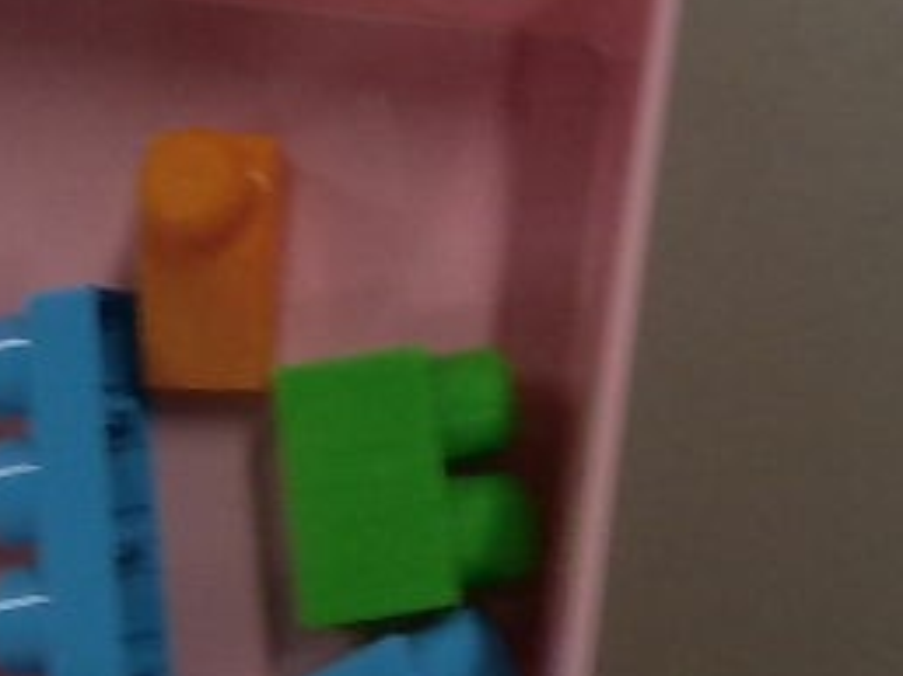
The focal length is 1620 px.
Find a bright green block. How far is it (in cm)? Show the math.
Position in the image: (397, 534)
Opposite edges: (382, 352), (423, 611)
Apparent size = sqrt((423 - 382)**2 + (611 - 352)**2) = 262 px
Physical size ~ 6.2 cm
Depth = focal length * physical size / apparent size = 1620 * 6.2 / 262 = 38.3 cm
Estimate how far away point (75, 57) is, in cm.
44.8
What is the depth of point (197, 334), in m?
0.404
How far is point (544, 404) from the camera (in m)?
0.427
